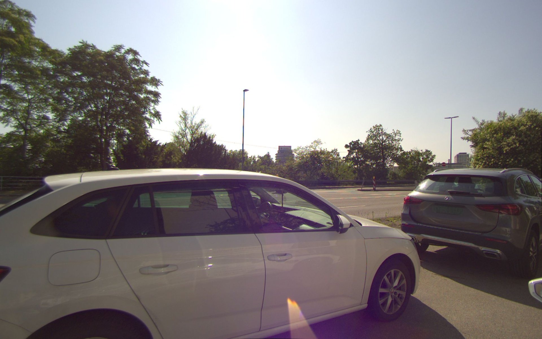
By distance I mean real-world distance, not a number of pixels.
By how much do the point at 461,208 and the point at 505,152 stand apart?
9.12 m

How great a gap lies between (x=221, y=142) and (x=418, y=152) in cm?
4057

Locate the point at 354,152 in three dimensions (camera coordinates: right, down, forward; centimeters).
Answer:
(1330, -293, 4562)

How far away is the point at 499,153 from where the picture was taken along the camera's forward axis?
10.8 meters

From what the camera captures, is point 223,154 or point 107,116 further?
point 223,154

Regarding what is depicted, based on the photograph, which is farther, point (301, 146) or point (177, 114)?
point (301, 146)

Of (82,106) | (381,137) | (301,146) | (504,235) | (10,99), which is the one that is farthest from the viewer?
(381,137)

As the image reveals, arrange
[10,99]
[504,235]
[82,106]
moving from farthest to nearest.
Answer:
[10,99], [82,106], [504,235]

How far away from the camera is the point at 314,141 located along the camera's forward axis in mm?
45664

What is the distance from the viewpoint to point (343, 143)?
4754 centimetres

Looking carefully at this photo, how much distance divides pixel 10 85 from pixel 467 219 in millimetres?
34452

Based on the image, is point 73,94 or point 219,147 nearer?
point 73,94

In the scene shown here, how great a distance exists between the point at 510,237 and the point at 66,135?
1184 inches

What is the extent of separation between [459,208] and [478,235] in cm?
48

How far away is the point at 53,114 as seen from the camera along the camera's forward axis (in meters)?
22.1

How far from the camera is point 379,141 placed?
50131 mm

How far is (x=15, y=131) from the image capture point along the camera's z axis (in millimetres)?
26350

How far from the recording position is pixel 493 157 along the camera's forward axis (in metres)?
10.9

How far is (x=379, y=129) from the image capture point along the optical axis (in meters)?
49.4

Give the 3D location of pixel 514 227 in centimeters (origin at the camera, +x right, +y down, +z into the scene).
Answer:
(327, 73, 377)

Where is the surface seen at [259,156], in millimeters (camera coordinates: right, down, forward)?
(-1588, -1696, 33627)

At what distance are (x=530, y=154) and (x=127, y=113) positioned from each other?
26.3 m

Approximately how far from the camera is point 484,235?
3879 millimetres
